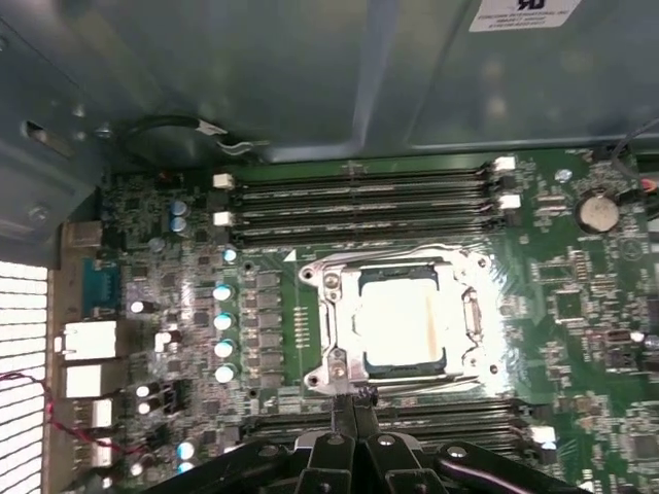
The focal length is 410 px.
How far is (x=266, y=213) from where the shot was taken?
22.6 cm

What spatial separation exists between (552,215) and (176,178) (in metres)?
0.213

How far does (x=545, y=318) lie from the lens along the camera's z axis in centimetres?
22.0

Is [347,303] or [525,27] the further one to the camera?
[347,303]

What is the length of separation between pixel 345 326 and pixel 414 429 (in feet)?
0.208

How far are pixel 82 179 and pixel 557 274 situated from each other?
0.239 meters

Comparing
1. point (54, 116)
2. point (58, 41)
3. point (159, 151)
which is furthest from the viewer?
point (159, 151)

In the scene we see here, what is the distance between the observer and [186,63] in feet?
0.471

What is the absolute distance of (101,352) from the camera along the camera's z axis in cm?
18.8

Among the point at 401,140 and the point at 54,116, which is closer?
the point at 54,116

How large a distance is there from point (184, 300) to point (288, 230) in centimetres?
6.8

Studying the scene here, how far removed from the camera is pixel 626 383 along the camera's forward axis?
0.215m

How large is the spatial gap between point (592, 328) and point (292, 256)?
0.549 ft

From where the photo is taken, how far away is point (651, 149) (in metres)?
0.240

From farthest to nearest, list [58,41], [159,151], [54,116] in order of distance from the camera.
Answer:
[159,151] > [54,116] > [58,41]

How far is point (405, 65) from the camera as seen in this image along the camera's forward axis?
150 mm

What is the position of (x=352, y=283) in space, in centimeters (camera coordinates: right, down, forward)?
(1.3, 1.6, 21.6)

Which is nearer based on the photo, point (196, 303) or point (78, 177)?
point (78, 177)

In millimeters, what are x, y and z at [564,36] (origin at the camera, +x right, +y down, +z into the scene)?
(80, -73, 137)

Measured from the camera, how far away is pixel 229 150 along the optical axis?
213 mm

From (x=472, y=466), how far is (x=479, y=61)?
0.134 metres

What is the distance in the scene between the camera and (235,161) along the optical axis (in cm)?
22.7

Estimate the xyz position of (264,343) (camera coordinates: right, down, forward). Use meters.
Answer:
(-0.033, 0.047, 0.211)
